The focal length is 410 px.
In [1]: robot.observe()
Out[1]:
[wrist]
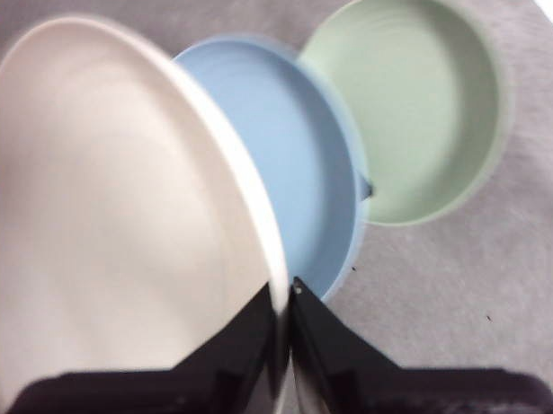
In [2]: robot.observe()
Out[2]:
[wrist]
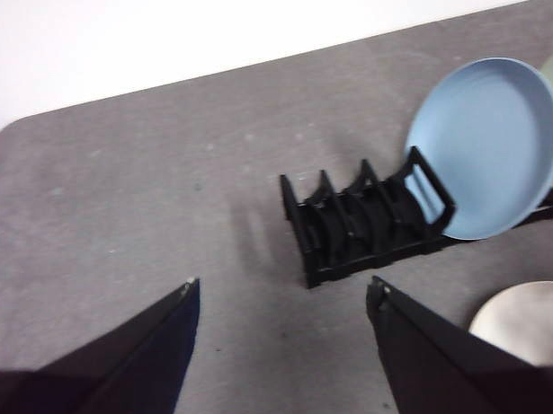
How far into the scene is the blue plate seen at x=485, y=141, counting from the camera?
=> 46.5cm.
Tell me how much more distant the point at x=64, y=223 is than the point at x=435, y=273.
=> 11.6cm.
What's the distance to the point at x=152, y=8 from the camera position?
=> 69.2cm.
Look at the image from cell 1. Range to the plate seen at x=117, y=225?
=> 17.7cm.
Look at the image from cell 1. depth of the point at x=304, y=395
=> 9.8cm.
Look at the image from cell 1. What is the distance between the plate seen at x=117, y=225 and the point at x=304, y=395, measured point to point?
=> 11.5cm.
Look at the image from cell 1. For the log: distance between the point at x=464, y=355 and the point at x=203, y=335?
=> 34.1cm.
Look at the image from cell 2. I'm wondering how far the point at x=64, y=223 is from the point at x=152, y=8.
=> 38.1cm.
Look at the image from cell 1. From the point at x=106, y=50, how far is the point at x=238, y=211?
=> 8.2cm.
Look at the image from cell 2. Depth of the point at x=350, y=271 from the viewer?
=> 48.9cm.
